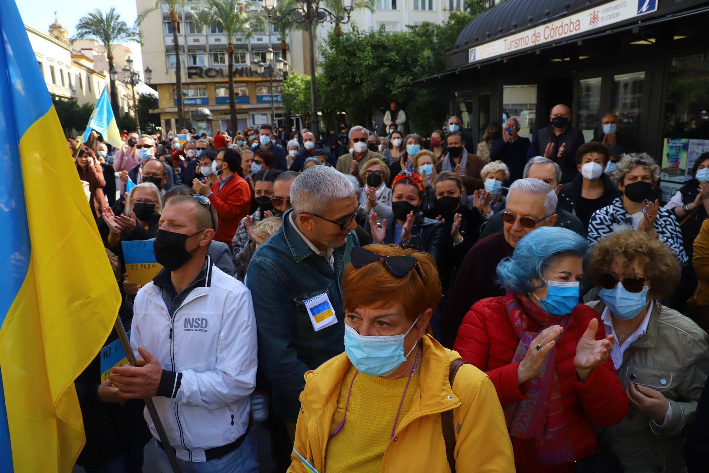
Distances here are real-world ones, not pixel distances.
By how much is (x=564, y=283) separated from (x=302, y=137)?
11.6m

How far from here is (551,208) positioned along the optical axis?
325 cm

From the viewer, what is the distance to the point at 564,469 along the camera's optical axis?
2.25 m

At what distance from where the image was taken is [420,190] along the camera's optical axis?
15.3ft

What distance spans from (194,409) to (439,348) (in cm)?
128

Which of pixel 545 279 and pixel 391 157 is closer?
pixel 545 279

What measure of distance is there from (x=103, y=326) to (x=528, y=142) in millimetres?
7822

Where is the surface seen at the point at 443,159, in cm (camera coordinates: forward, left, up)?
(736, -128, 110)

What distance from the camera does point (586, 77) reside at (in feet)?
29.7

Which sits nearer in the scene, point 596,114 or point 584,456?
point 584,456

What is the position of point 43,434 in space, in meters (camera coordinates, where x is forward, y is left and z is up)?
(2.02, 1.22, -0.78)

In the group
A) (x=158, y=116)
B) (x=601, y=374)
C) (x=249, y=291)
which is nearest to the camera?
(x=601, y=374)

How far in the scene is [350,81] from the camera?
2197cm

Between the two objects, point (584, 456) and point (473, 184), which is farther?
point (473, 184)

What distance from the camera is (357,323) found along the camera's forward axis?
72.1 inches

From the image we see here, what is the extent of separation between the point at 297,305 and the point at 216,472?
2.88ft

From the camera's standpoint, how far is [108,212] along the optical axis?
421 cm

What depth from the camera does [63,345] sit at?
2.07m

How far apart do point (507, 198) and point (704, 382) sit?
1.46 metres

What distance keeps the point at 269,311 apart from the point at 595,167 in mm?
3673

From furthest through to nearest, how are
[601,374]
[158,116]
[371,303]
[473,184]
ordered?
1. [158,116]
2. [473,184]
3. [601,374]
4. [371,303]

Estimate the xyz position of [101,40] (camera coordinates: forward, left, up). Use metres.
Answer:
(40.69, 20.03, 15.46)

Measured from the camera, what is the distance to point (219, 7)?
40.8m
